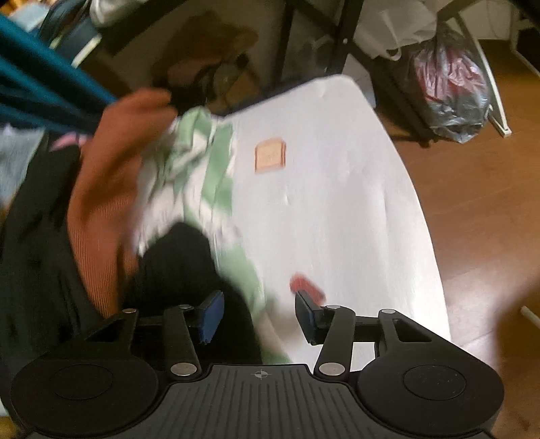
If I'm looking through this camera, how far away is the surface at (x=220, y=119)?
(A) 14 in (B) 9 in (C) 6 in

A

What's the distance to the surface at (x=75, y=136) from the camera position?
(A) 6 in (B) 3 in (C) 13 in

C

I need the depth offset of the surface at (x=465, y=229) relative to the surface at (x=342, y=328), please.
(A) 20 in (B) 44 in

A

